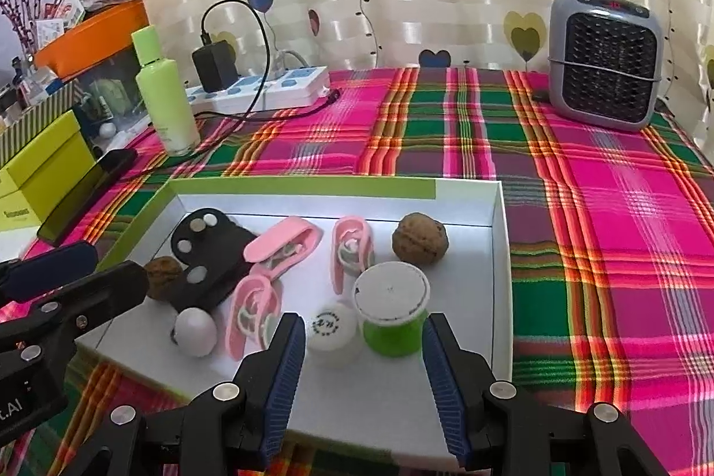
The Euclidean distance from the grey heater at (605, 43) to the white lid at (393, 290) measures 11.6 inches.
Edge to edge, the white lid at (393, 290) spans 1.3 inches.
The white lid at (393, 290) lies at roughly 6.0 inches from the camera.
